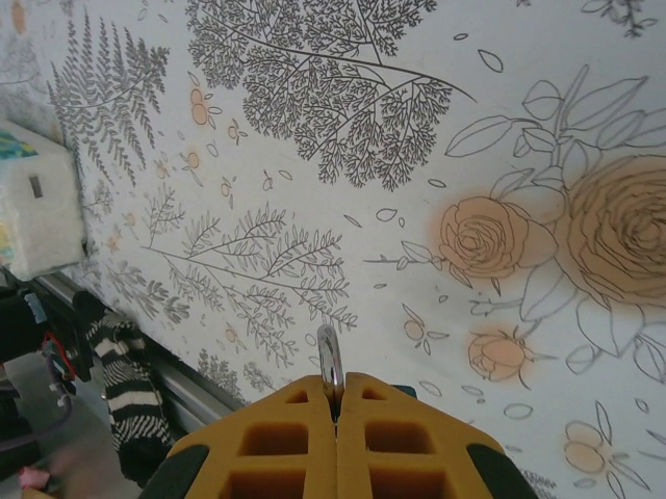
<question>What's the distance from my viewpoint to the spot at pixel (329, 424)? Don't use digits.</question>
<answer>Seven centimetres.</answer>
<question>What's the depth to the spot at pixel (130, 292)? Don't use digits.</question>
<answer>Thirty centimetres.</answer>
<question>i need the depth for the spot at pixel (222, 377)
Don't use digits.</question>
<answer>Twenty-five centimetres.</answer>
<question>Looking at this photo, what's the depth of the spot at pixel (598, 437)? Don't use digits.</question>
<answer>Twelve centimetres.</answer>
